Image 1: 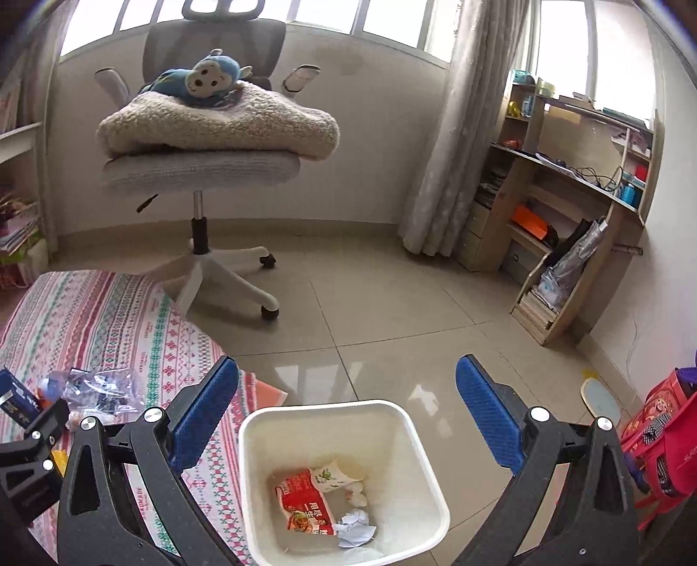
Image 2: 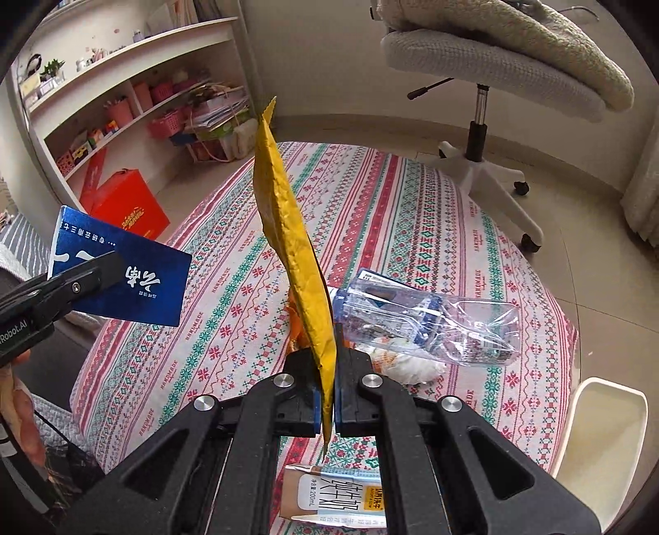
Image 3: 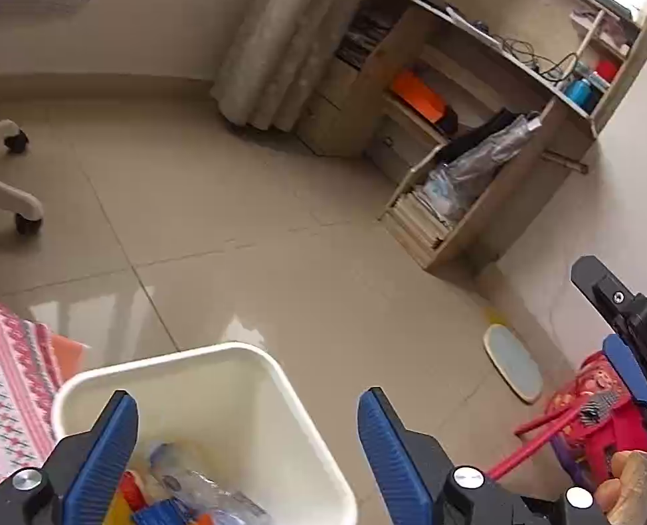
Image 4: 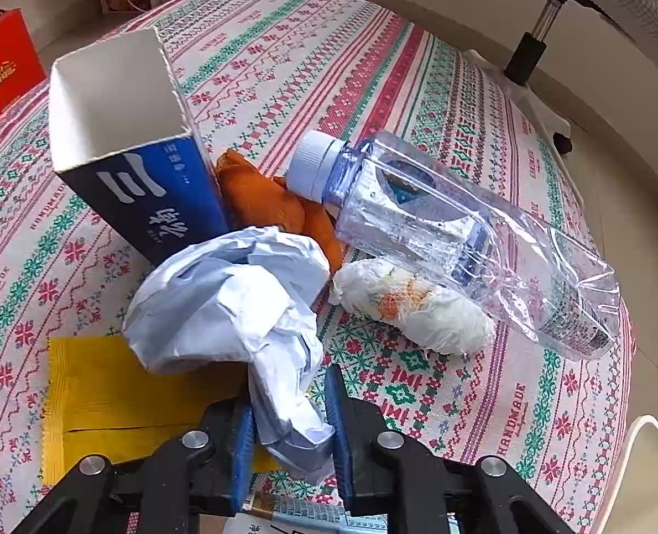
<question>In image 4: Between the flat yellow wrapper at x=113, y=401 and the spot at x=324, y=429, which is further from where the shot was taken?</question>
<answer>the flat yellow wrapper at x=113, y=401</answer>
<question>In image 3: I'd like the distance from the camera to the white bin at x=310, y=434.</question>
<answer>366 millimetres</answer>
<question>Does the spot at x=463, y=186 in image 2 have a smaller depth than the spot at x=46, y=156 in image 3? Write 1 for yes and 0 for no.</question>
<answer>1</answer>
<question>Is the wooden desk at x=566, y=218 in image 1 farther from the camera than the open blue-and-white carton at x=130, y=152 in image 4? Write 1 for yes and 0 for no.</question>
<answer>1</answer>
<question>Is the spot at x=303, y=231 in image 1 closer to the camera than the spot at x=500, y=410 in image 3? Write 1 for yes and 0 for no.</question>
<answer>0</answer>
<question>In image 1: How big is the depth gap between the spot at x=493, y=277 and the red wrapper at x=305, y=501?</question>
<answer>1059 millimetres</answer>
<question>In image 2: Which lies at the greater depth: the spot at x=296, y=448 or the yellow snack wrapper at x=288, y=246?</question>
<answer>the spot at x=296, y=448</answer>
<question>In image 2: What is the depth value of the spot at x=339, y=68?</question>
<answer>898 millimetres</answer>
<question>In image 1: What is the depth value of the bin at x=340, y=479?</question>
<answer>384 millimetres</answer>
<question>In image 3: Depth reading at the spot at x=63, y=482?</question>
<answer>62 millimetres</answer>
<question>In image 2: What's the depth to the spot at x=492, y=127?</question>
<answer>839 millimetres</answer>
